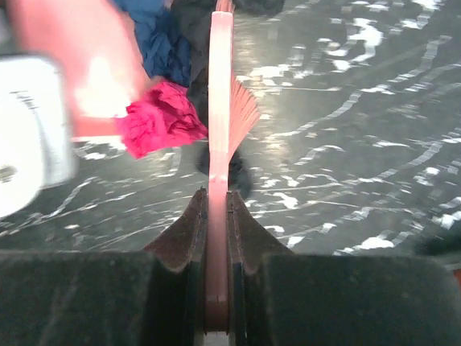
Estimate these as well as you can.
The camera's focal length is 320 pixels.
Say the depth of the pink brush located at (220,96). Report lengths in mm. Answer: 141
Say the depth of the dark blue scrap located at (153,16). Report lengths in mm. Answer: 229
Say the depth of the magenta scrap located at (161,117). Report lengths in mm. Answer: 235
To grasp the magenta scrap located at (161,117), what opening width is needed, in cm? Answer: 5.9
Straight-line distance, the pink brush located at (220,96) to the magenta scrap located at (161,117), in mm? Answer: 104
